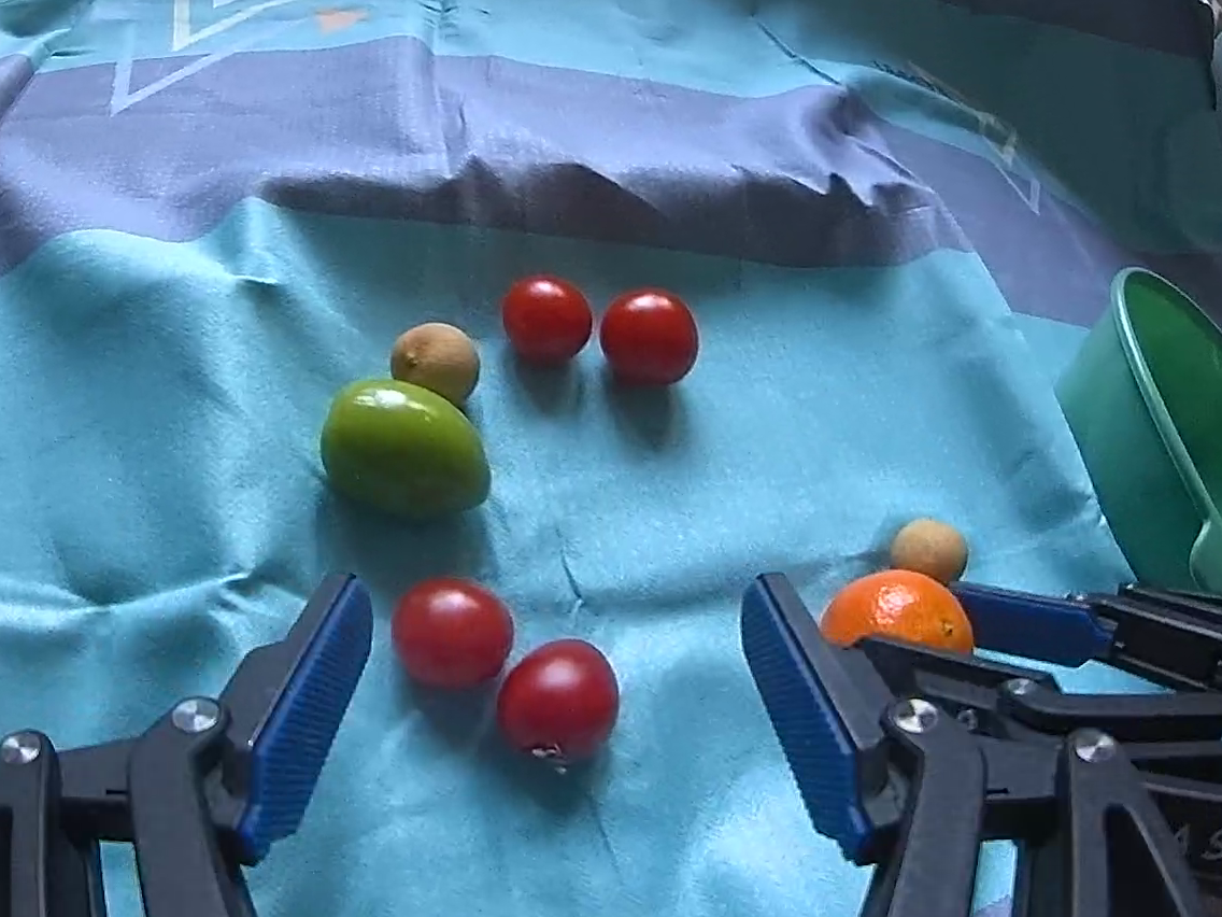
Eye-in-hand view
<question>Can you tell how far the green fruit at x=398, y=447 is from the camera?
A) 6.1 inches B) 1.4 inches C) 0.7 inches D) 2.9 inches</question>
<answer>A</answer>
<question>For the orange and the small tan fruit at x=434, y=355, which is farther from the camera?
A) the orange B) the small tan fruit</question>
<answer>B</answer>
<question>is the green fruit at x=398, y=447 thinner than 1.1 inches across
A) Yes B) No</question>
<answer>B</answer>
<question>Please give distance of the orange at x=894, y=603 from the small tan fruit at x=434, y=355.
A) 2.2 inches B) 1.4 inches C) 5.5 inches D) 3.5 inches</question>
<answer>C</answer>
